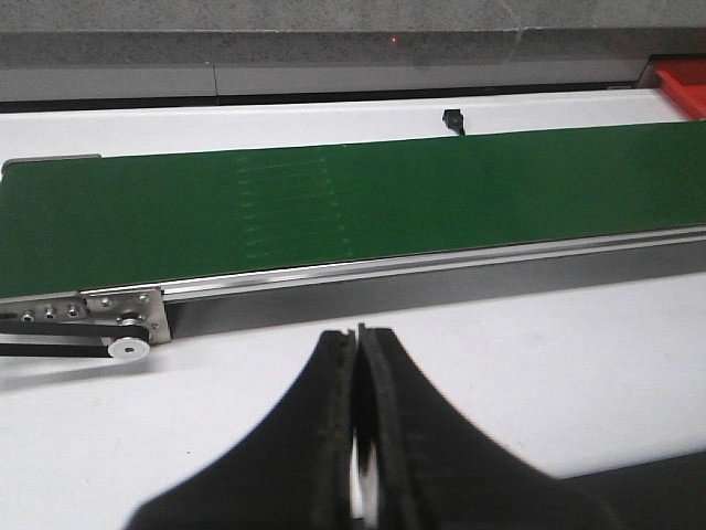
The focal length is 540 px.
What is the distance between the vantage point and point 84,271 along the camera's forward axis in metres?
0.390

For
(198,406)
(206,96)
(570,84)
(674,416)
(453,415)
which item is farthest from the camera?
(570,84)

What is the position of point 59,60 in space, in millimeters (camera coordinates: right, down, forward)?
(-319, -195, 590)

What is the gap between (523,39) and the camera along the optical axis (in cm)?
67.2

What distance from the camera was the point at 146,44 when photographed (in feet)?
1.942

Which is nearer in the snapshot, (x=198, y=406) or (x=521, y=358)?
(x=198, y=406)

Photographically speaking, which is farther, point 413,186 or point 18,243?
point 413,186

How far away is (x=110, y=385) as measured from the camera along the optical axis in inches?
15.87

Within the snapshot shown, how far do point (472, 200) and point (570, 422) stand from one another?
0.193m

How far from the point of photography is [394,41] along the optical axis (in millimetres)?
640

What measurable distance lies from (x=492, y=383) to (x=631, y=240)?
175 mm

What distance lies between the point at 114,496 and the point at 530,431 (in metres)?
0.292

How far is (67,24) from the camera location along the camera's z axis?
0.573 metres

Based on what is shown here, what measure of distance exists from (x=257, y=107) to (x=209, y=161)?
0.206 m

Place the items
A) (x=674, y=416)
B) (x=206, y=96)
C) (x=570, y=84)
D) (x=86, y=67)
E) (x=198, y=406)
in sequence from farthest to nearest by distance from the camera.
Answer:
(x=570, y=84), (x=206, y=96), (x=86, y=67), (x=674, y=416), (x=198, y=406)

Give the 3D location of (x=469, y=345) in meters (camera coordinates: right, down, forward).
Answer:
(0.097, 0.088, 0.454)

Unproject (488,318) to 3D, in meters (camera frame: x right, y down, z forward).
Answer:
(0.118, 0.068, 0.474)

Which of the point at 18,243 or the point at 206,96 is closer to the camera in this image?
the point at 18,243

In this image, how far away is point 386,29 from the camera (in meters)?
0.630

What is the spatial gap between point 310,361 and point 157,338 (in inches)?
13.98

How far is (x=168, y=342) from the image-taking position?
1.418 feet

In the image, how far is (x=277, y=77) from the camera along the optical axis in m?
0.655

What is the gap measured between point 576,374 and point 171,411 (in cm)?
31.7
